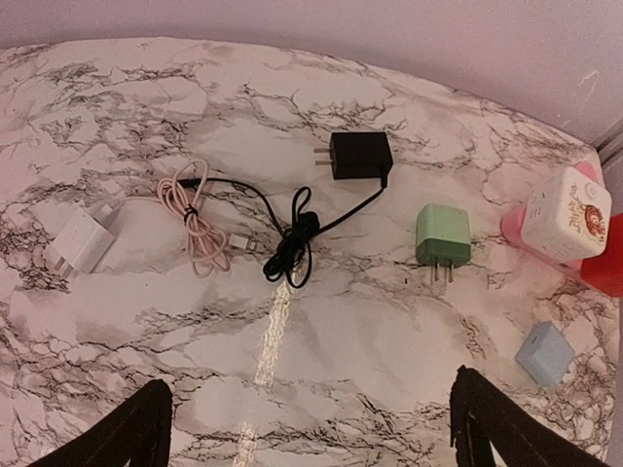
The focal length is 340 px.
Operator: How far across, left or right, is the small blue block seen at (546, 354) from the jaws? (in centimetres) Positive means right.
Robot: 19.9
Operator: Moving forward 4 cm along where it's aimed, does the hand stay short of the small blue block seen at (546, 354)? (Y/N)
Robot: Y
